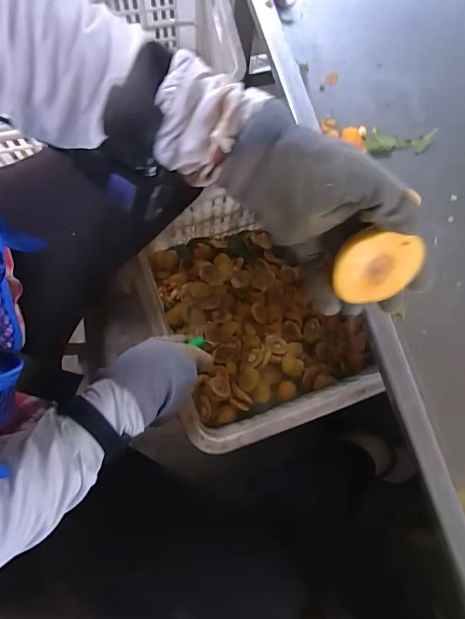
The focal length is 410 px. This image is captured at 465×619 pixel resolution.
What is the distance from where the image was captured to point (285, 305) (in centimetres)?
68.8

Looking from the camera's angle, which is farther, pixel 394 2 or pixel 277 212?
pixel 394 2

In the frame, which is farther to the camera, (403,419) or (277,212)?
(403,419)

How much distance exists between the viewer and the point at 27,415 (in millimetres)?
379

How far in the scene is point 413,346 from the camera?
1.335 feet

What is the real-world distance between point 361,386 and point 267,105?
1.232 ft

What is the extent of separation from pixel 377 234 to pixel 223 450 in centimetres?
33.0

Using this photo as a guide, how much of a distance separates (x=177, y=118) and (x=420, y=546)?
2.550 ft

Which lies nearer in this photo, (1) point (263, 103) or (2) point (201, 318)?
(1) point (263, 103)

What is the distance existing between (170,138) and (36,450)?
247 millimetres

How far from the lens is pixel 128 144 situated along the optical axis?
0.278m

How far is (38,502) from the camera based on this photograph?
0.309 m

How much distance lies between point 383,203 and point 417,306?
20.3 centimetres

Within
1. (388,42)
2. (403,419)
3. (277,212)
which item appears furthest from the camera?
(388,42)

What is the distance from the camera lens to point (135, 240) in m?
0.521

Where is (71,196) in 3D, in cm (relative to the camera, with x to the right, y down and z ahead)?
(-18.6, -13.0, 47.4)

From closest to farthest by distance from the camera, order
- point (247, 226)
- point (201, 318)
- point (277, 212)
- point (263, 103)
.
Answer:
point (263, 103)
point (277, 212)
point (201, 318)
point (247, 226)

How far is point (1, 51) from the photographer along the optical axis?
234 millimetres

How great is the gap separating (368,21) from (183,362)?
0.460 m

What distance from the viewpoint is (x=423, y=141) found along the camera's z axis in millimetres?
447

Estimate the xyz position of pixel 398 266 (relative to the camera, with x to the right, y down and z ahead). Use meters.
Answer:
(0.116, -0.030, 0.286)

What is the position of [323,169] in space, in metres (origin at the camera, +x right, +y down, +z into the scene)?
(0.053, -0.082, 0.240)

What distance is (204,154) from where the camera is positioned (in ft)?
0.865
